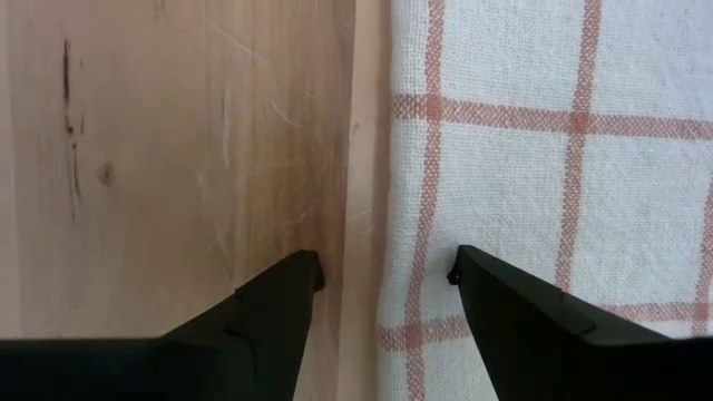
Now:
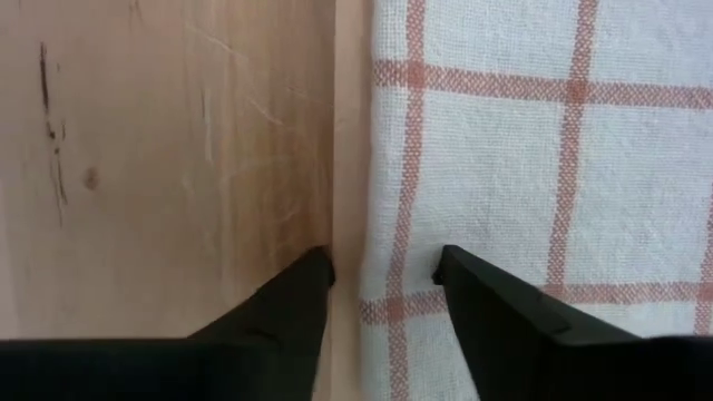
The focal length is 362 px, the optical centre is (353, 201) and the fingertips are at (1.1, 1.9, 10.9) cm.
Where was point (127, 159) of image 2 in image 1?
[143, 157]
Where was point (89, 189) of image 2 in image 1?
[104, 185]
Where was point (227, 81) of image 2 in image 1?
[248, 85]
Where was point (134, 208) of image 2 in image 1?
[147, 205]
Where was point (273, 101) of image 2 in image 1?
[292, 105]
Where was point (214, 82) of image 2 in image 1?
[235, 85]
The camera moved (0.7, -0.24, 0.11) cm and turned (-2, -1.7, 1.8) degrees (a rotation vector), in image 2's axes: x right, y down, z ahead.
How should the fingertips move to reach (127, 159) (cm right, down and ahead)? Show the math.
In image 1: (143, 157)
Lens distortion: small
With the camera's turn undone = (143, 157) rotated by (2, 1.7, -1.8) degrees = (155, 151)
Disparity in x = 155 - 127 = 28 px
Pixels from centre = 155 - 353 = -198 px
Depth = (focal length × move right - pixels from centre × move ahead) / disparity = (362 × 0.7 - (-198) × 0.11) / 28 = (253.4 - (-21.78)) / 28 = 275.18 / 28 = 9.8 cm
Right of the camera = (x - centre x) × depth / focal length = (127 - 353) × 9.8 / 362 = -6.1 cm
Down from the camera = (y - centre y) × depth / focal length = (159 - 201) × 9.8 / 362 = -1.1 cm
Offset = (right, down, depth) - fingertips = (-6.1, -1.1, 9.8) - (1.1, 1.9, 10.9) = (-7.2, -3.0, -1.1) cm
If I closed now, would that point be between the fingertips? no
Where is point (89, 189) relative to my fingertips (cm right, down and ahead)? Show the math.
In image 1: (104, 185)
Lens distortion: small
With the camera's turn undone = (104, 185) rotated by (2, 1.7, -1.8) degrees = (119, 180)
Disparity in x = 119 - 89 = 30 px
Pixels from centre = 119 - 353 = -234 px
Depth = (focal length × move right - pixels from centre × move ahead) / disparity = (362 × 0.7 - (-234) × 0.11) / 30 = (253.4 - (-25.74)) / 30 = 279.14 / 30 = 9.3 cm
Right of the camera = (x - centre x) × depth / focal length = (89 - 353) × 9.3 / 362 = -6.8 cm
Down from the camera = (y - centre y) × depth / focal length = (189 - 201) × 9.3 / 362 = -0.3 cm
Offset = (right, down, depth) - fingertips = (-6.8, -0.3, 9.3) - (1.1, 1.9, 10.9) = (-7.9, -2.2, -1.6) cm
If I closed now, would that point be between the fingertips? no
